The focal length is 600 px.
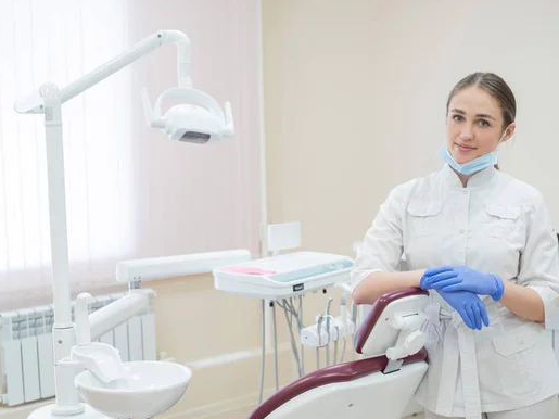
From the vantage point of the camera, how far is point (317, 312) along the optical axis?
3.55m

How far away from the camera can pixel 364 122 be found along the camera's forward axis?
11.7ft

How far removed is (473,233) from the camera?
4.51 ft

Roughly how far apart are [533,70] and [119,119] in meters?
1.96

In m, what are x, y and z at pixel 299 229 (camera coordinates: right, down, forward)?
(0.08, 0.08, 2.35)

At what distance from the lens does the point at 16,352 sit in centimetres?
256

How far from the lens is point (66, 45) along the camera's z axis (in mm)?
2659

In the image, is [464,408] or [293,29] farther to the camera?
[293,29]

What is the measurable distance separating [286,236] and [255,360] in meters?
1.27

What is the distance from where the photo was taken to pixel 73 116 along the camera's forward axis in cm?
271

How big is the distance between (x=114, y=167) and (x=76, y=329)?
4.37 feet

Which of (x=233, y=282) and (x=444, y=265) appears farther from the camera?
(x=233, y=282)

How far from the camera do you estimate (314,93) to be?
3428mm

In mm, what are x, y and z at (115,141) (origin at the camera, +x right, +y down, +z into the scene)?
(-771, -319, 2830)

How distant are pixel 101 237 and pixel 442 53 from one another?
2.00 m

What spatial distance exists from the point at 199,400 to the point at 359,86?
199 centimetres

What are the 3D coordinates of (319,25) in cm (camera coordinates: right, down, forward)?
(23, -106, 342)

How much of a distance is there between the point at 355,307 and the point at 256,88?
1.52m

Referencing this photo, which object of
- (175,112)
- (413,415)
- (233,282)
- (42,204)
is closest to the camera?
(175,112)

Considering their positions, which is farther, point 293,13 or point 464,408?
point 293,13

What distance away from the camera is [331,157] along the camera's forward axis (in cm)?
349

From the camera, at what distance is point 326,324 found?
2.16 meters

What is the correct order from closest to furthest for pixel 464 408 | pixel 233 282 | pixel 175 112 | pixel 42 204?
pixel 464 408 → pixel 175 112 → pixel 233 282 → pixel 42 204
